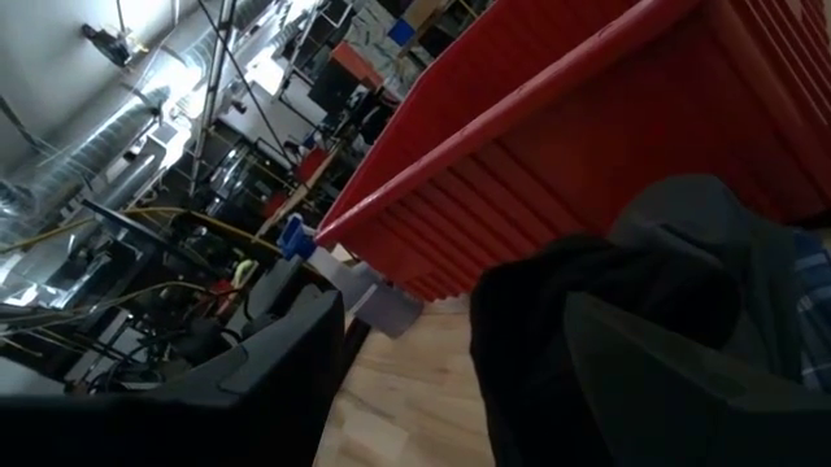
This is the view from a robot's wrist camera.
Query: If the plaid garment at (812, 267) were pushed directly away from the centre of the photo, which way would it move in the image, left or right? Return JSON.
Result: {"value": "right"}
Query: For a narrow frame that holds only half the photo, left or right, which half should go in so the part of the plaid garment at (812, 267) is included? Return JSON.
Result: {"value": "right"}
